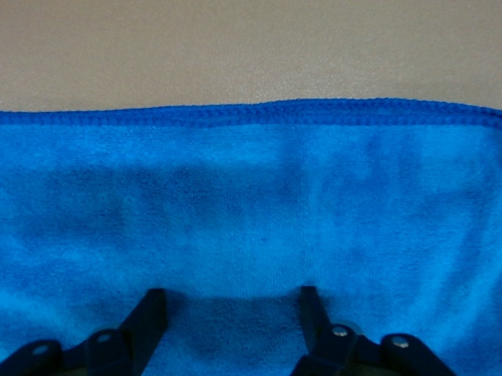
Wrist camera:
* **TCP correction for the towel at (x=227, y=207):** 0.0 in left, 2.1 in up.
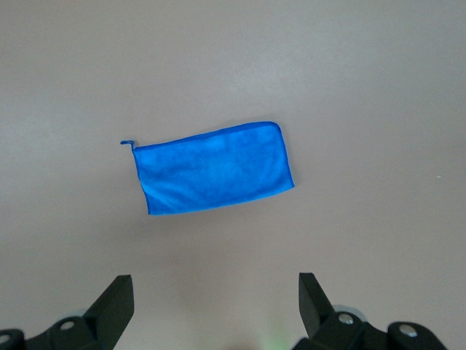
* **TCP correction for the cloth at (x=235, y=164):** 0.6 in right, 1.4 in up.
